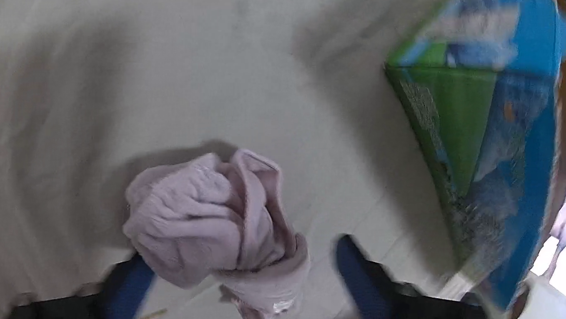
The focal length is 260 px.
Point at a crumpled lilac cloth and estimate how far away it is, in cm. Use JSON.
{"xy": [211, 224], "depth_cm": 8.9}
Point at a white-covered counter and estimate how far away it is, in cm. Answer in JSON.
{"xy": [120, 49], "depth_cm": 9.3}
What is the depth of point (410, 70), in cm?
11.7
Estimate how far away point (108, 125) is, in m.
0.10
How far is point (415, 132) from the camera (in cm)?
14.9
